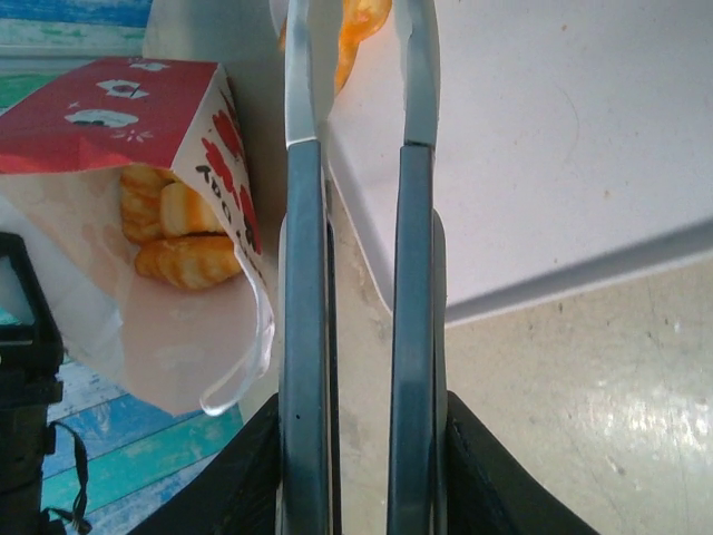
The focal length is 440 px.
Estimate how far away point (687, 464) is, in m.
0.17
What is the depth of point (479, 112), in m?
0.20
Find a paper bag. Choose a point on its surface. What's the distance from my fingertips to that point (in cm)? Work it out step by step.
Where the fingertips would meet: pixel (363, 413), depth ≈ 9.6 cm
Paper bag: pixel (186, 350), depth ≈ 38.3 cm
Ahead = object depth - fingertip depth = 38.3 - 9.6 = 28.7 cm
Right of the fingertips ≈ -15.1 cm
Down from the fingertips ≈ 4.3 cm
Distance = sqrt(ahead^2 + right^2 + down^2) = sqrt(28.7^2 + (-15.1)^2 + 4.3^2) = 32.7 cm
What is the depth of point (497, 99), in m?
0.19
